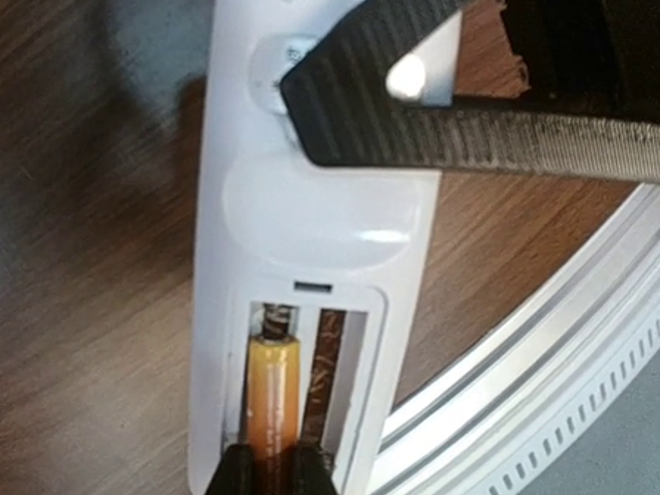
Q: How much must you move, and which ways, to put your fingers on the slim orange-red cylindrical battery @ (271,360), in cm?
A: 0.0 cm to the left, 2.7 cm up, 0.4 cm forward.
